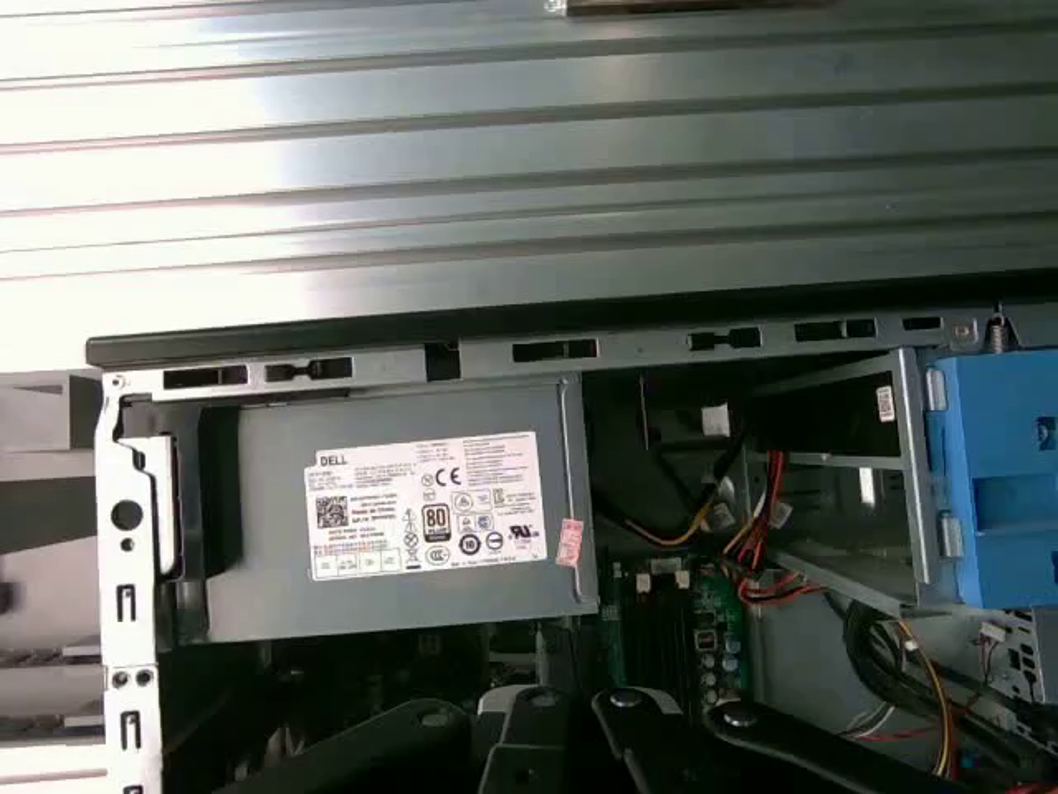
The power supply label width?
Answer: It measures about 4.2 centimeters.
At what distance from the camera does the power supply label appear?
Answer: Roughly 21.5 centimeters from the viewpoint.
How long is the power supply label at its longest point?
Answer: Somewhere around 7.7 centimeters.
